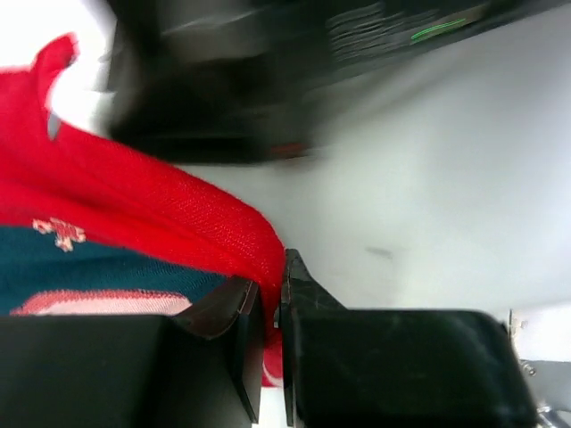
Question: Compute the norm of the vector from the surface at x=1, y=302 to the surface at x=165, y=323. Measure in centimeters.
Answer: ~21.1 cm

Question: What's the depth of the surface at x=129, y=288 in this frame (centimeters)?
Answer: ~17.4 cm

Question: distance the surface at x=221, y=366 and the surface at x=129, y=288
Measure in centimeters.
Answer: ~13.9 cm

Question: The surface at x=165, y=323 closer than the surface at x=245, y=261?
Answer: Yes

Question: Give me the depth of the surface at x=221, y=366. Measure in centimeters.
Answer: ~5.3 cm

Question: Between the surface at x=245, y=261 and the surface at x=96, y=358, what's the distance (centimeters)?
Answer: ~9.6 cm

